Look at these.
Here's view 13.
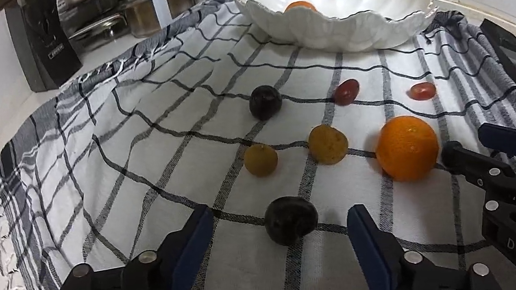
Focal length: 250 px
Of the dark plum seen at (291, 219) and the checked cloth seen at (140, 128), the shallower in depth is the dark plum.
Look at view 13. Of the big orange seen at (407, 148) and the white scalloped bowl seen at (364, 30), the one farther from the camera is the white scalloped bowl.
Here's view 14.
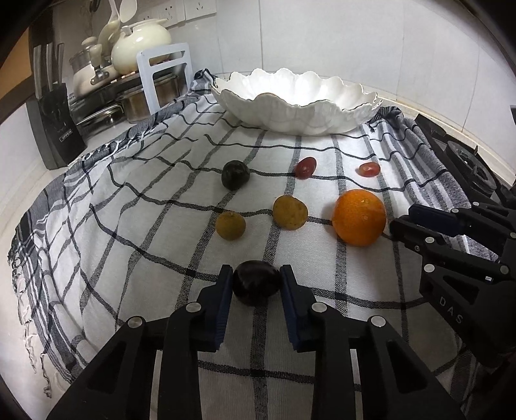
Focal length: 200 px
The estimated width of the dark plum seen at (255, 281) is 1.1 inches.
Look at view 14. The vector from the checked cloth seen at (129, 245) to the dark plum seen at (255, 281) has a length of 4.8 inches.
